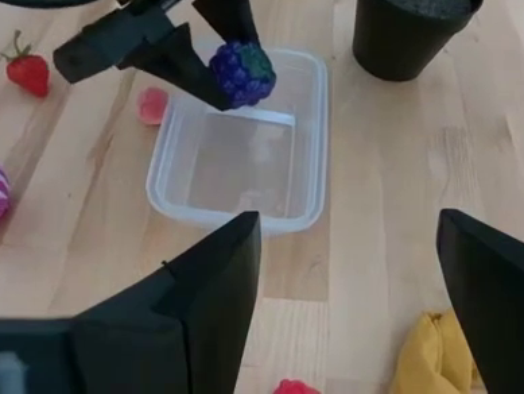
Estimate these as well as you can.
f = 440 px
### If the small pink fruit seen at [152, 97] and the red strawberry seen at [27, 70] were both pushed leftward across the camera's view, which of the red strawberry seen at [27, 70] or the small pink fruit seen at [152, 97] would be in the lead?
the red strawberry

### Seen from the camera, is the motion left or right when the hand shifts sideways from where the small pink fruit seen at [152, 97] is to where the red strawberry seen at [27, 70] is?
left

